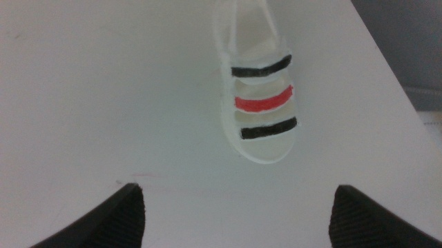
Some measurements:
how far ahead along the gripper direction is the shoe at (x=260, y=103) That'd be 12.0 centimeters.
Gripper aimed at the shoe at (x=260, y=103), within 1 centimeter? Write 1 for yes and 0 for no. 0
